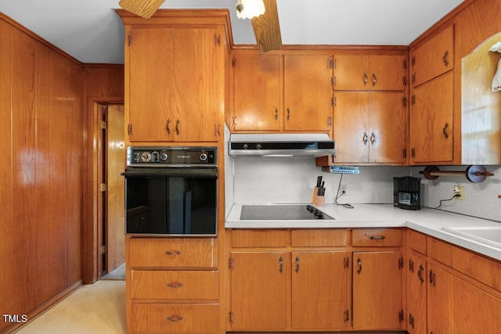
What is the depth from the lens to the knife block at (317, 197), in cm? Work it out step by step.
Edges: (318, 187), (317, 206)
Actual size across the view: about 18.6 cm
Size in pixels = sqrt((318 - 317)^2 + (206 - 187)^2) = 19 px
Focal length: about 240 px
Depth = focal length * actual size / size in pixels = 240 * 18.6 / 19 = 234.9 cm
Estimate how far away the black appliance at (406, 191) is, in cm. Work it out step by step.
Edges: (406, 176), (406, 209)
Actual size across the view: about 29.6 cm
Size in pixels = 209 - 176 = 33 px
Depth = focal length * actual size / size in pixels = 240 * 29.6 / 33 = 215.3 cm
